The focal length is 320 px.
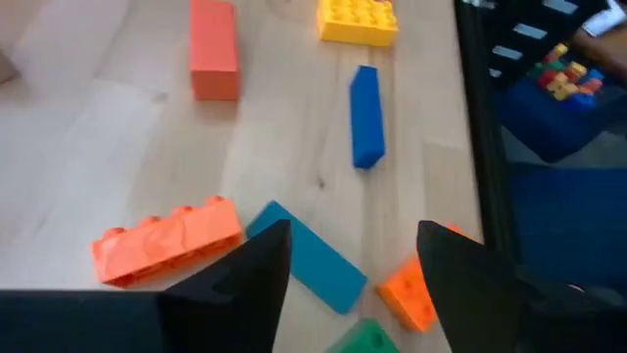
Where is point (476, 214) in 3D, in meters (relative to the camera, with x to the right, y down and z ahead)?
(0.119, 0.025, 0.235)

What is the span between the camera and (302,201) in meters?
0.205

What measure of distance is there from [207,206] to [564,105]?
0.921 metres

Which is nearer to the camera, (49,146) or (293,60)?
(49,146)

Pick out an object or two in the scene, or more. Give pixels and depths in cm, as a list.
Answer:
- orange studded brick (168, 238): 14.7 cm
- flat teal block (309, 257): 17.8 cm
- small orange block (411, 292): 17.9 cm

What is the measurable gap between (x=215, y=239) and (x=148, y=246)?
2.9 centimetres

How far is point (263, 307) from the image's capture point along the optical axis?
0.073 metres

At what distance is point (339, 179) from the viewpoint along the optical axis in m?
0.218

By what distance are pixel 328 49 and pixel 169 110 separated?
13.5 centimetres

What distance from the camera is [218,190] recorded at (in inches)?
7.63

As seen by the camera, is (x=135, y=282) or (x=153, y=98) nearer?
(x=135, y=282)

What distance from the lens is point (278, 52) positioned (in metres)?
0.248

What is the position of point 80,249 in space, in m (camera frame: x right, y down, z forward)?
(-0.123, 0.036, 0.164)

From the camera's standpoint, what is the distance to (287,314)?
0.176 m

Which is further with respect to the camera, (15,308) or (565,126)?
(565,126)

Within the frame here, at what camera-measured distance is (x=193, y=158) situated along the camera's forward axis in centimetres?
19.8

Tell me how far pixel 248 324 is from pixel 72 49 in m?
0.235

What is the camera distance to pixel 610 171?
0.502m
